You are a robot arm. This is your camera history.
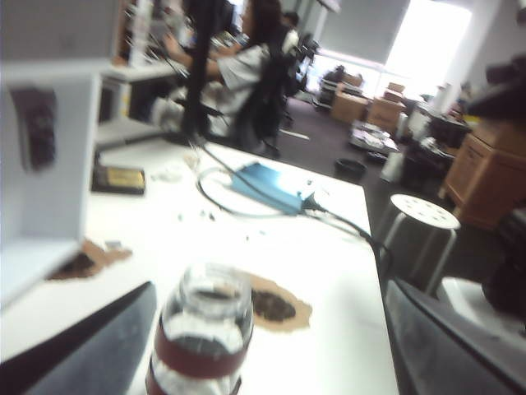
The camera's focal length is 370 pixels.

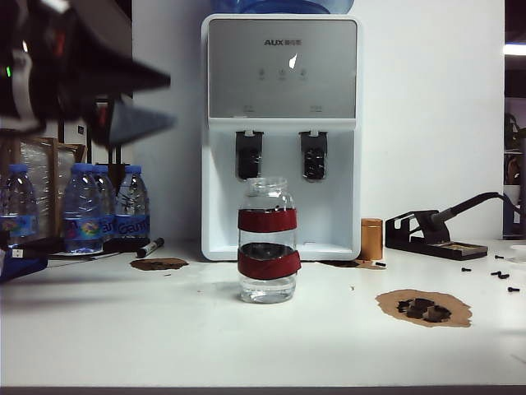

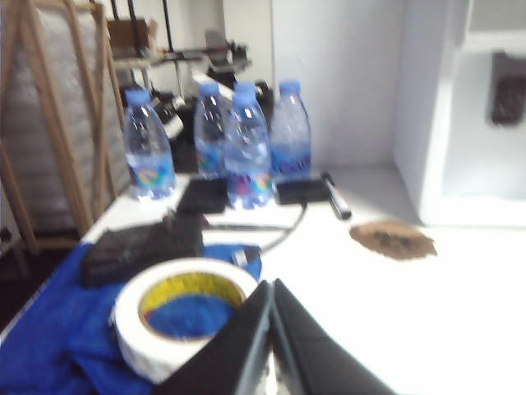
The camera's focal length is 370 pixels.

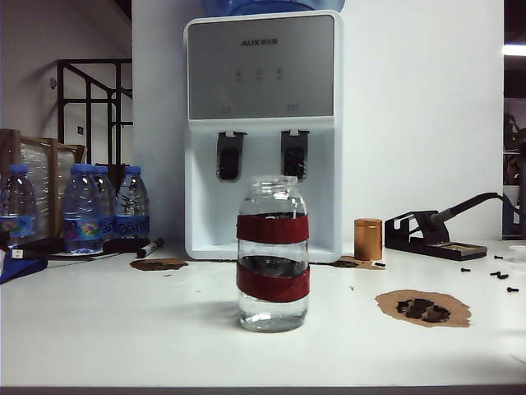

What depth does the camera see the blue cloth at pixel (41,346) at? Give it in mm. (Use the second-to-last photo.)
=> Roughly 302 mm
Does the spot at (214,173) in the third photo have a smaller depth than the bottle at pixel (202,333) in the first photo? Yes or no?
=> No
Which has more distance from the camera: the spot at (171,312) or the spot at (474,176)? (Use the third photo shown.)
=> The spot at (474,176)
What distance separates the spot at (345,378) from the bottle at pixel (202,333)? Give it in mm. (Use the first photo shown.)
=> Roughly 207 mm
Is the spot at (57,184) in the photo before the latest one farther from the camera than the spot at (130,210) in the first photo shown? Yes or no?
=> Yes
